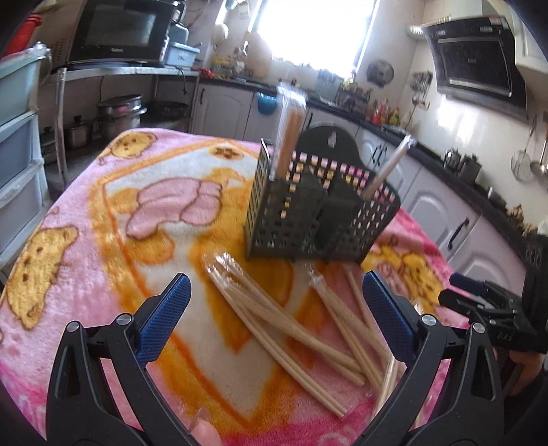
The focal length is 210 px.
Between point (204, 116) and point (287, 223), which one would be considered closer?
point (287, 223)

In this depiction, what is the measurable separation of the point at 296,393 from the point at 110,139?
1.042 metres

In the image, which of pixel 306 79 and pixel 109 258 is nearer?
pixel 109 258

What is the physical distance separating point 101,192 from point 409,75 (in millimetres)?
2536

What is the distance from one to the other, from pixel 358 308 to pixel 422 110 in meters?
1.966

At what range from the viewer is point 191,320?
0.544 feet

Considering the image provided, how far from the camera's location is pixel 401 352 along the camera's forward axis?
0.197ft

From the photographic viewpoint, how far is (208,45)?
49.96 inches

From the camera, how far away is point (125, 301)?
153mm

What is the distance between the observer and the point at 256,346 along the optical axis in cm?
16.4

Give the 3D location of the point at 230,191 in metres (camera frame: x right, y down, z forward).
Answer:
(-0.075, -0.047, 0.359)

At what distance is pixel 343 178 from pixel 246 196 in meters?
0.170

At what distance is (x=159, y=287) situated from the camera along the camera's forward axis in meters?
0.180

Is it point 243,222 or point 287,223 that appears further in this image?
point 243,222

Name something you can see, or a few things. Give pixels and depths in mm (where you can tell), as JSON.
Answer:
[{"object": "dark green slotted utensil holder", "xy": [308, 219], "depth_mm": 228}, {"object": "bright window", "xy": [315, 31]}]

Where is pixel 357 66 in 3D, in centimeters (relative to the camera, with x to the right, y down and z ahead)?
(84.0, -152.7, 158.5)

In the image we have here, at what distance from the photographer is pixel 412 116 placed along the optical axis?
147.4cm

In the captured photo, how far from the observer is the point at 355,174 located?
0.283 metres
